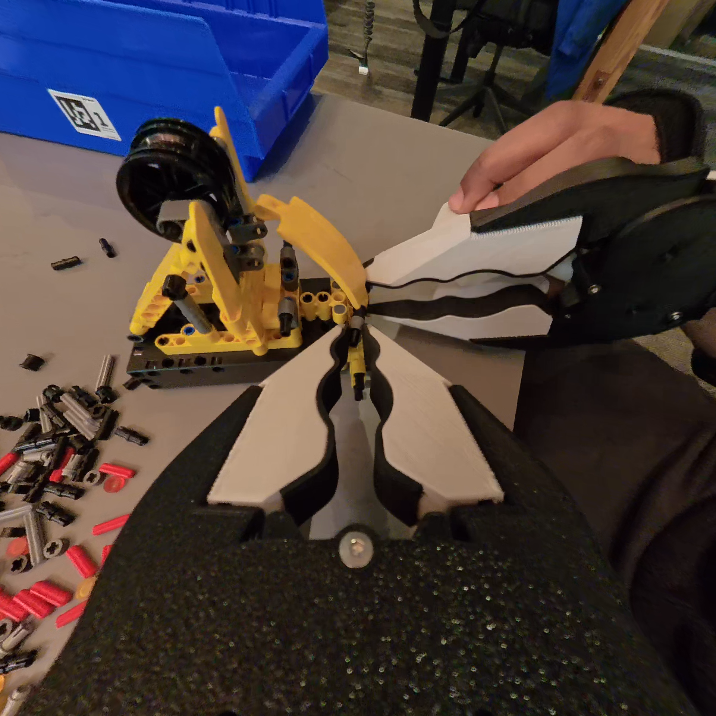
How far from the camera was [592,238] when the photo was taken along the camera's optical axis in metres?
0.121

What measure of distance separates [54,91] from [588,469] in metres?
0.538

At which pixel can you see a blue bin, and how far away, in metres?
[155, 77], 0.202 metres

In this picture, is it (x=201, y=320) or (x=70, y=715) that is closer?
(x=70, y=715)

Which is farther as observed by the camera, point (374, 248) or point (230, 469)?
point (374, 248)

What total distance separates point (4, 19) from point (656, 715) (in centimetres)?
39.8

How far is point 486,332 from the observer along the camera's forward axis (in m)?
0.171

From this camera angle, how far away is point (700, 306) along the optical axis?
13.4 cm

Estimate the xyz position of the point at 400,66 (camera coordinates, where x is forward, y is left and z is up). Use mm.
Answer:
(2052, -289, 1991)

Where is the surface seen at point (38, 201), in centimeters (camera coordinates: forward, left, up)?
(23.8, 25.4, 12.5)

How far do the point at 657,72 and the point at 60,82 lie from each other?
389.3cm

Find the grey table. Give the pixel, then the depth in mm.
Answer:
(407, 174), 289 mm

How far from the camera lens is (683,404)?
29.3 centimetres

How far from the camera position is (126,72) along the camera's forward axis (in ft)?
0.667

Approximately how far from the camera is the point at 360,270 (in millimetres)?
151

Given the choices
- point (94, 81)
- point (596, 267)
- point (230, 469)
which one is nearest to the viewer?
point (230, 469)

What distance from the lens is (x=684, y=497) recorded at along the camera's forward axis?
0.251 metres

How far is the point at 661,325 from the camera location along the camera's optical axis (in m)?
0.145

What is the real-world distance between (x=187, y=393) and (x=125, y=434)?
0.034m

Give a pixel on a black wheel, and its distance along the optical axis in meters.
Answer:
[174, 186], 0.100 meters
